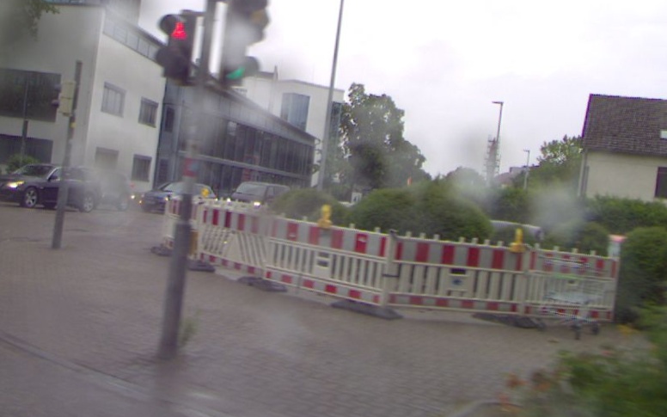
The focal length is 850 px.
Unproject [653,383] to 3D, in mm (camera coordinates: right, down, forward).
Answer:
(1820, 972, 5283)

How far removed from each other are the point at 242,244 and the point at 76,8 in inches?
1300

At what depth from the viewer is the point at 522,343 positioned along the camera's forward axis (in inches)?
422

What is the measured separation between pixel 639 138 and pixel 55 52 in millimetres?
33931

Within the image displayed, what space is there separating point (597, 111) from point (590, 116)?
880 millimetres

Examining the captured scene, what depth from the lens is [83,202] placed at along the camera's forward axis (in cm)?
2750

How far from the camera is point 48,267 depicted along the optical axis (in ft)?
39.7

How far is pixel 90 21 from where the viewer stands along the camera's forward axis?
4205 cm

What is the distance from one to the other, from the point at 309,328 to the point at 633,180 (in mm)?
45671

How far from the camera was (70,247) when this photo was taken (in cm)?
1564

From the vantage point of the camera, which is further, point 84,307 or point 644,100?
point 644,100

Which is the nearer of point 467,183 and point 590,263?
point 590,263

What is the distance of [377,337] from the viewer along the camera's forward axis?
9.73m

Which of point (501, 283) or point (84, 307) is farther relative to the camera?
point (501, 283)

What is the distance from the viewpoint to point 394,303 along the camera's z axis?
11462 millimetres

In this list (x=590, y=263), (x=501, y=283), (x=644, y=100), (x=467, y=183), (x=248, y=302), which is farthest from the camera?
(x=644, y=100)

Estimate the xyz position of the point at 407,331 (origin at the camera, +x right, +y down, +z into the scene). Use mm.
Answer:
(887, 1473, 10960)

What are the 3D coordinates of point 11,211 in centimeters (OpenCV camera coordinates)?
(-911, 10, 2302)

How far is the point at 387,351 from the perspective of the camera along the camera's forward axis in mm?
9005

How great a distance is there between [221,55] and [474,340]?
5.38 m

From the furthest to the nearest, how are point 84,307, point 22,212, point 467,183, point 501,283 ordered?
point 467,183, point 22,212, point 501,283, point 84,307

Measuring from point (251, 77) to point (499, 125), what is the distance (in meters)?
49.2

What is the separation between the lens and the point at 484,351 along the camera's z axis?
9.75 metres
